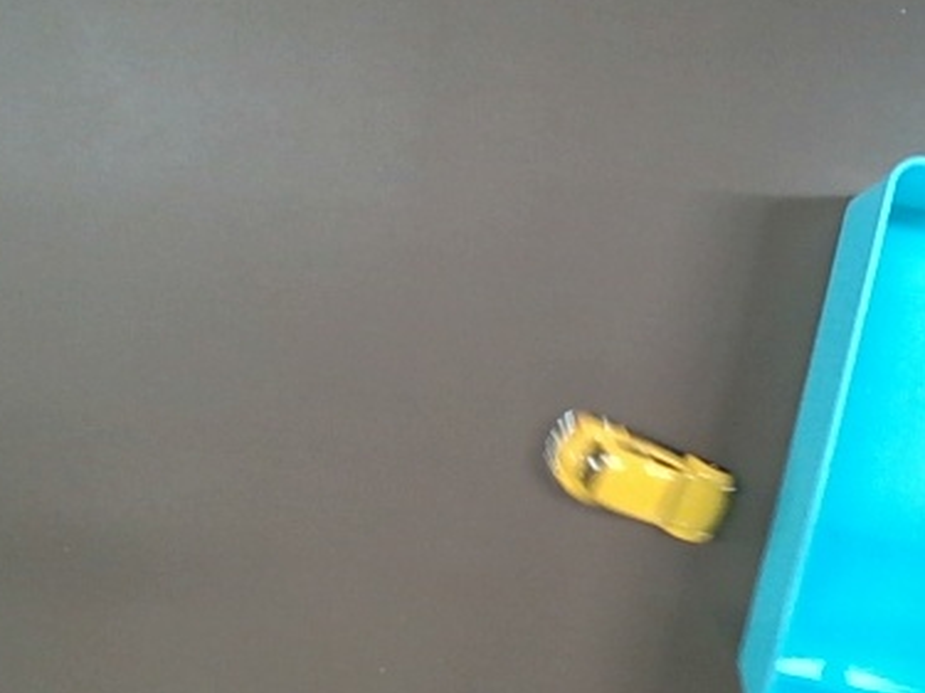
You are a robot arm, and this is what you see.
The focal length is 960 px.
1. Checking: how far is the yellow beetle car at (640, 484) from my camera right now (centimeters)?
The camera is 55.9 centimeters from the yellow beetle car at (640, 484).
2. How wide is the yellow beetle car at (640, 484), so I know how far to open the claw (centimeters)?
It's about 4.5 centimeters across.
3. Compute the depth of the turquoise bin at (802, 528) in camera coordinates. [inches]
Depth: 18.6 inches.
